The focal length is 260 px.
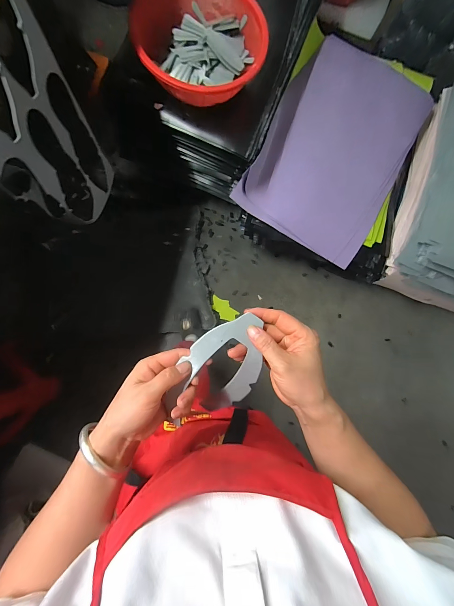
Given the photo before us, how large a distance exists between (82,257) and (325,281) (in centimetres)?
116.8

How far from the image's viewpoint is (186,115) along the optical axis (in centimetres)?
86.8

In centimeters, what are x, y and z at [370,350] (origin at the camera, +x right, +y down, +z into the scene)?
(74.7, 24.5, 135.4)

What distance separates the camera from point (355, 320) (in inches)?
52.10

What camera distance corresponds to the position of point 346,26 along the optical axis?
1.222 metres

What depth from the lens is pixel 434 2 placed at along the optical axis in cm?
98.5

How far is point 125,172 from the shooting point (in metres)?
1.255

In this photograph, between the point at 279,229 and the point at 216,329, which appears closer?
the point at 216,329

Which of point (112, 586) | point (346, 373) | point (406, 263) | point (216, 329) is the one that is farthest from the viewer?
point (346, 373)

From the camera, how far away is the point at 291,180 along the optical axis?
106.7 cm

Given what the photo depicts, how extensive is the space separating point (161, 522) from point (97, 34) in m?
2.003

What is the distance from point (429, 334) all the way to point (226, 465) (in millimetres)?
1534

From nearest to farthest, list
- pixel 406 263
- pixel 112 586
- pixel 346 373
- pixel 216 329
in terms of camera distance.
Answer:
pixel 112 586 < pixel 216 329 < pixel 406 263 < pixel 346 373

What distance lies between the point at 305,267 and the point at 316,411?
1.088m

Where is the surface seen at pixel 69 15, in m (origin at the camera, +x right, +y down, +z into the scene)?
(-0.821, -1.498, 1.360)

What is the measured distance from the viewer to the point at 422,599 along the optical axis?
0.564 ft

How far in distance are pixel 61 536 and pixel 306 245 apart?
106.2 cm

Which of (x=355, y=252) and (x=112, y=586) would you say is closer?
(x=112, y=586)

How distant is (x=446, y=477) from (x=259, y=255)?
1499 millimetres

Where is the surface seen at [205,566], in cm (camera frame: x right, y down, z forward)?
(-1.6, 19.5, 19.3)

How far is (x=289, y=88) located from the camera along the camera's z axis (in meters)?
1.062

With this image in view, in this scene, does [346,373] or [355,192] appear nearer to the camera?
[355,192]

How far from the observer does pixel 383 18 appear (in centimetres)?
112.9
